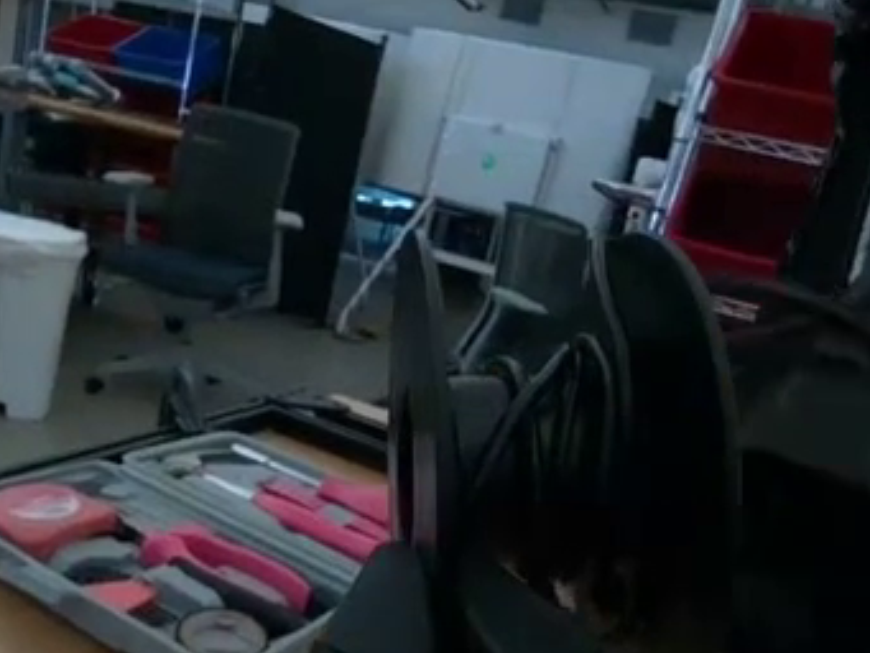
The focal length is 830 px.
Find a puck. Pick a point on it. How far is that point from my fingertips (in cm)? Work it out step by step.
Where the fingertips would meet: pixel (446, 585), depth ≈ 11.0 cm
Puck: pixel (220, 633), depth ≈ 38.8 cm
Ahead = object depth - fingertip depth = 38.8 - 11.0 = 27.8 cm
Right of the fingertips ≈ -8.0 cm
Down from the fingertips ≈ 7.1 cm
Total distance = √(ahead² + right² + down²) = √(27.8² + (-8.0)² + 7.1²) = 29.8 cm
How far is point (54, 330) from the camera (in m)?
2.537
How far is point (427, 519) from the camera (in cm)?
10.4
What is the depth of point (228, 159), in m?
3.097
